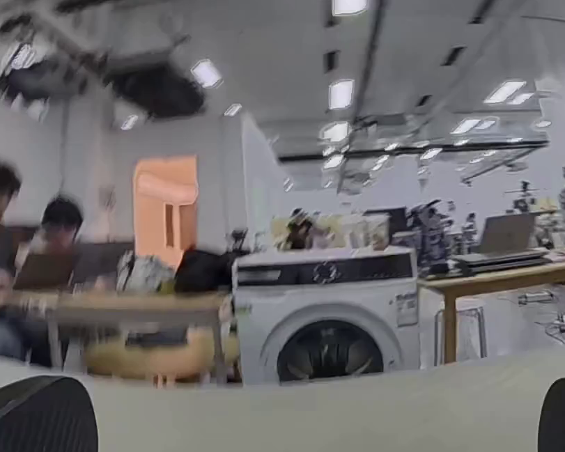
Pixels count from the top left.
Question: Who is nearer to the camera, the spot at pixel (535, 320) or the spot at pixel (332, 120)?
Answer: The spot at pixel (535, 320).

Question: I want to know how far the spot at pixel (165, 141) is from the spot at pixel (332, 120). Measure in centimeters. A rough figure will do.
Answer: 363 centimetres.

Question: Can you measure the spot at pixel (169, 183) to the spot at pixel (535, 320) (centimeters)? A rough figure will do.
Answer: 553 centimetres.

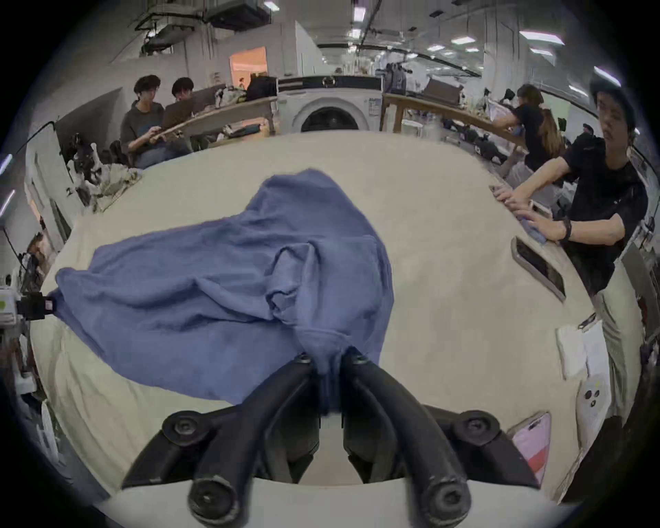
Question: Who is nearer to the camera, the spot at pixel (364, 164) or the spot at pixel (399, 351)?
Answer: The spot at pixel (399, 351).

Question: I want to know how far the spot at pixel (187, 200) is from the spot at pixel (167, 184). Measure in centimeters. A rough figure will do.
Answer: 25 centimetres.

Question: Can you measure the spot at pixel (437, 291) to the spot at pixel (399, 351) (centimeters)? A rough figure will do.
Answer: 8 centimetres.

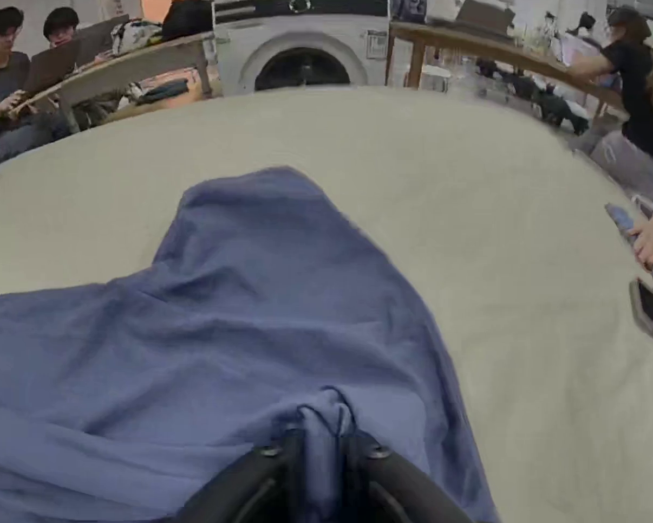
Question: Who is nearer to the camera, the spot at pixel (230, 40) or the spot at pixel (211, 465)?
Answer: The spot at pixel (211, 465).

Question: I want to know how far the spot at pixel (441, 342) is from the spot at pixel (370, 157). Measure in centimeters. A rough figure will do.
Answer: 27 centimetres.

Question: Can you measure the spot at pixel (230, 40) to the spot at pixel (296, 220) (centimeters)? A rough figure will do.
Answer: 101 centimetres.

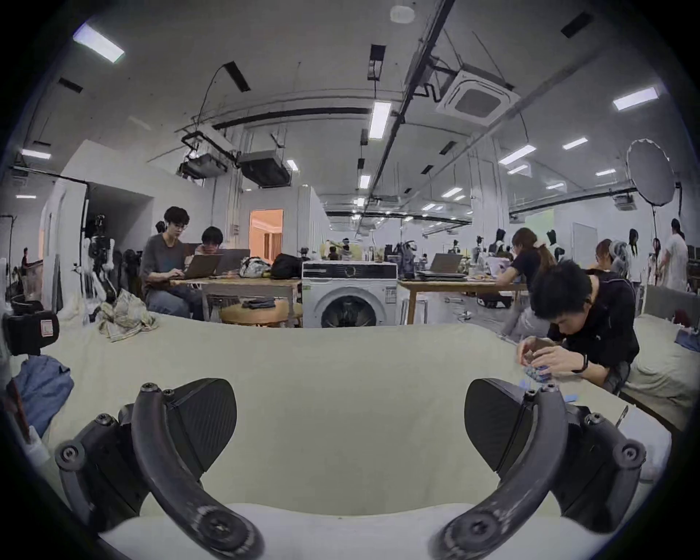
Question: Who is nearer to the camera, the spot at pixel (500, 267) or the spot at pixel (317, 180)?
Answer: The spot at pixel (500, 267).

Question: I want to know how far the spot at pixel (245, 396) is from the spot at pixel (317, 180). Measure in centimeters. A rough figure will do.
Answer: 812 centimetres.

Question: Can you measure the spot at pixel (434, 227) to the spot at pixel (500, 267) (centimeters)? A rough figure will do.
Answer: 664 centimetres.

